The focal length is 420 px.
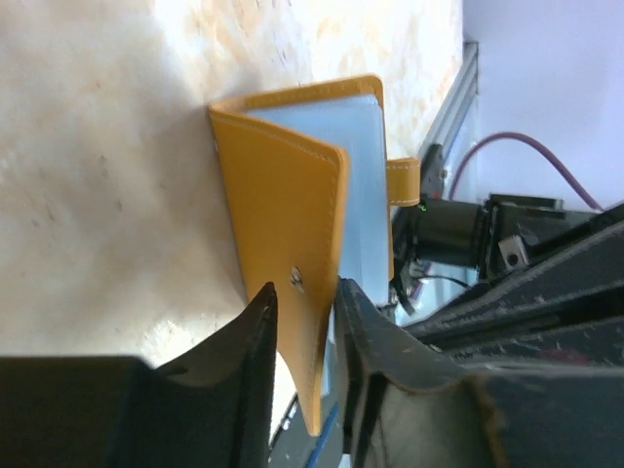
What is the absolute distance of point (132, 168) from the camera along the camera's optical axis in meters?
0.14

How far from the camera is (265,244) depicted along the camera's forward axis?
0.16m

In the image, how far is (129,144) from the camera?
139mm

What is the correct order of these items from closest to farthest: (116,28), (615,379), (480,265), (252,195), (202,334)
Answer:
(615,379)
(116,28)
(252,195)
(202,334)
(480,265)

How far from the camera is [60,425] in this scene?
3.6cm

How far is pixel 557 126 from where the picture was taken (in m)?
0.59

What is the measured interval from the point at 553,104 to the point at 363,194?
1.734ft

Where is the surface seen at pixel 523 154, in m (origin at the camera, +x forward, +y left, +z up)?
(0.648, -0.326, 0.123)

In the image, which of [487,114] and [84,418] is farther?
[487,114]

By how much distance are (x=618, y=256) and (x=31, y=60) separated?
17.7 cm

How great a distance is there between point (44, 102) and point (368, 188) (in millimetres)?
115

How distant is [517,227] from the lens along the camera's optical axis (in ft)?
1.09

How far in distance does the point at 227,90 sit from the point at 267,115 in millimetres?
26

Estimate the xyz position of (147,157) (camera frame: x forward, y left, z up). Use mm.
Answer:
(146, 57, 27)

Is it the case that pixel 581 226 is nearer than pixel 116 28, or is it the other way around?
pixel 116 28

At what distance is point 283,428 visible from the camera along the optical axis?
260mm

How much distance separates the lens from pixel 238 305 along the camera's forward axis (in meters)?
0.20

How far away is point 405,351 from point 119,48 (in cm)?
12.3

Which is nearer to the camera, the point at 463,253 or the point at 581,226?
the point at 581,226

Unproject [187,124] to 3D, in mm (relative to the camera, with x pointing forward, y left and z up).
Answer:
(159, 47, 42)

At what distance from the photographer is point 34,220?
4.60 inches

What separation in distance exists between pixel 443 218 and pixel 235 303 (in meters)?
0.24

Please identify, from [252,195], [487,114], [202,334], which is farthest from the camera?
[487,114]
